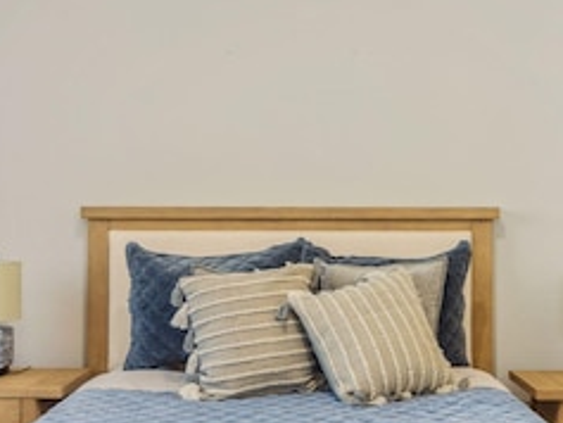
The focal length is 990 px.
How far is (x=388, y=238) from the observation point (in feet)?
12.6

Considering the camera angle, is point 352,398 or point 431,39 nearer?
point 352,398

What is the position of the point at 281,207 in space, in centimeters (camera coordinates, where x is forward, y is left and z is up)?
(388, 0, 1)

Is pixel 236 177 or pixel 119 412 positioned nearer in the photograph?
pixel 119 412

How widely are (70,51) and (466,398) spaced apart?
6.78 ft

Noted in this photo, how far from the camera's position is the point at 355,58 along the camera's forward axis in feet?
12.9

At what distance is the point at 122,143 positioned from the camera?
3932mm

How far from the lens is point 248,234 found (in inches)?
151

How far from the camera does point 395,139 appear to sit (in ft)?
12.9

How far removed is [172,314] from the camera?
349 centimetres

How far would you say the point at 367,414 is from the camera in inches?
110

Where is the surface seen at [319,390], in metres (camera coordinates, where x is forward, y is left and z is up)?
(3.14, -0.12, -0.57)

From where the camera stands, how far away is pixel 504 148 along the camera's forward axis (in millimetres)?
3937

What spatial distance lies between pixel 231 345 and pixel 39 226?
4.00ft

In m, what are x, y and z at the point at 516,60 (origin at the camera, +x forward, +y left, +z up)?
(3.95, -0.93, 0.60)

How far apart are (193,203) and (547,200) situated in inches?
55.3

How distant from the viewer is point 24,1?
394cm

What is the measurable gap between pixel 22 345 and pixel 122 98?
1.06 meters

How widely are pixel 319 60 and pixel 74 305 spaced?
4.50 ft

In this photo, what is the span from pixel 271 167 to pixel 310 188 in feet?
0.57

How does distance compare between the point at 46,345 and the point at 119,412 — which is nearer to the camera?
the point at 119,412
